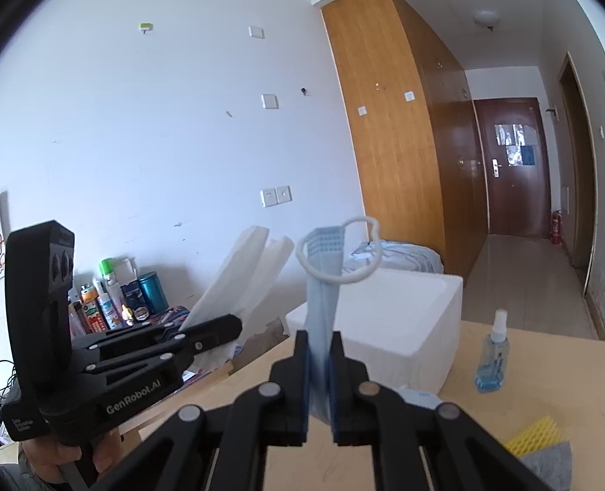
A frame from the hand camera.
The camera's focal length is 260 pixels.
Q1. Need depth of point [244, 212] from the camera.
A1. Along the camera's viewing axis, point [244, 212] is 119.2 centimetres out.

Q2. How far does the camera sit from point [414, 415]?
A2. Judging by eye, point [414, 415] is 5.9 centimetres from the camera.

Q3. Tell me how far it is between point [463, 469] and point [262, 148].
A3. Point [262, 148] lies at a distance from point [463, 469] of about 134.5 centimetres.

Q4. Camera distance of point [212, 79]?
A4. The range from the camera to point [212, 79] is 102.0 centimetres.

